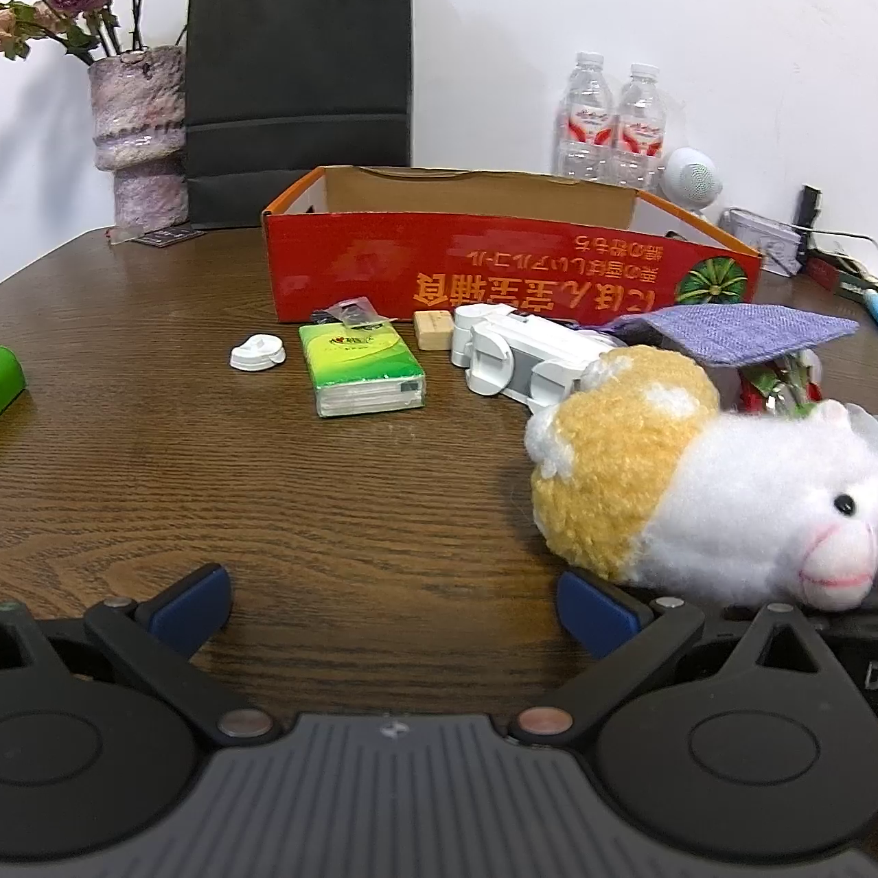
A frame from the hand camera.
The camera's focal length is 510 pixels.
### Which way must the purple cloth @ [714, 333] move to be centred horizontally in the photo, right or left?
left

### To place the purple cloth @ [714, 333] at the red cardboard box @ [412, 241], which direction across the image would it travel, left or right?
left

### Would the gripper, opening to 100 mm, be wide enough for the green tissue pack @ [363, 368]?
yes

### For the green tissue pack to end up at the purple cloth @ [714, 333], does it shift right or left?
right

